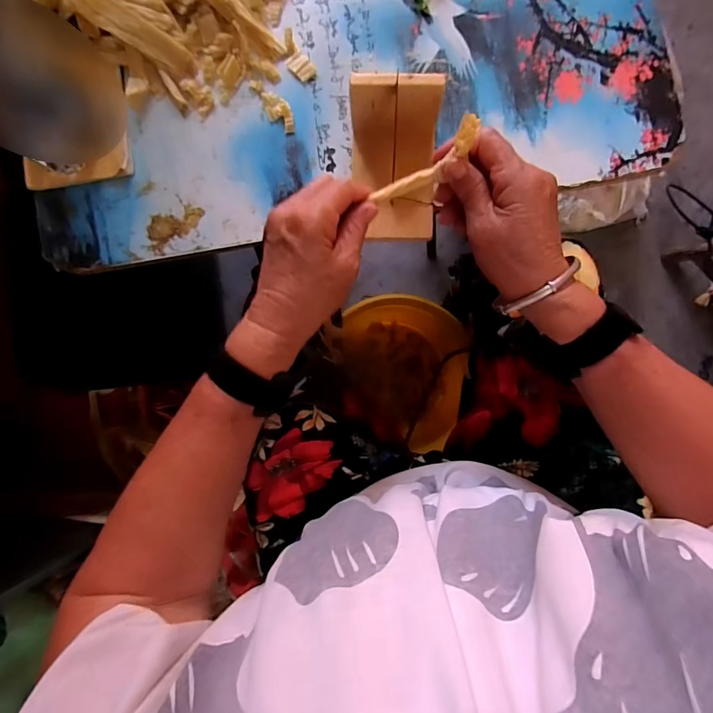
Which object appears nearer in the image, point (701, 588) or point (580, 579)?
point (701, 588)

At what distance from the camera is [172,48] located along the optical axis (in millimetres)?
366

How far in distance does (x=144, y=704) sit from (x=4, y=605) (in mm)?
435

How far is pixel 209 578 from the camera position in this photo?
0.304m

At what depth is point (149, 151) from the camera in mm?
386

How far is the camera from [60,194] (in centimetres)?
38.6

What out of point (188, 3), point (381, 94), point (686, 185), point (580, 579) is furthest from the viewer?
point (686, 185)

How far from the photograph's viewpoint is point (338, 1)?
1.264 feet

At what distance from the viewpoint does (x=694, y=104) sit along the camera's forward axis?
0.876 metres

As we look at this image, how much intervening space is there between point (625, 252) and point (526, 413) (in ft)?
2.191

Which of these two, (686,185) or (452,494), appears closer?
(452,494)

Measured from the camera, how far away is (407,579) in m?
0.219

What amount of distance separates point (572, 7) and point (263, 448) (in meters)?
0.564

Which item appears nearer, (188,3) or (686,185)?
(188,3)

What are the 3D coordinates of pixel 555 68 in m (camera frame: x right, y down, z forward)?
(0.189, -0.274, 0.378)

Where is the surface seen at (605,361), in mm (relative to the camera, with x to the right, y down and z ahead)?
(174, 3, 286)

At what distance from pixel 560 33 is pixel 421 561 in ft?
1.561

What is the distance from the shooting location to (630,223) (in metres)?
0.863

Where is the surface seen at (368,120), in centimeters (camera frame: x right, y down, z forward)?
(1.0, -19.9, 34.1)

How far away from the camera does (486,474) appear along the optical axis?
0.410 metres

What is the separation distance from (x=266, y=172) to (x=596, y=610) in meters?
0.392

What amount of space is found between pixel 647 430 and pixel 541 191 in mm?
179

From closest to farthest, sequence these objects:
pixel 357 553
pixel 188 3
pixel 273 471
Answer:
pixel 357 553
pixel 188 3
pixel 273 471
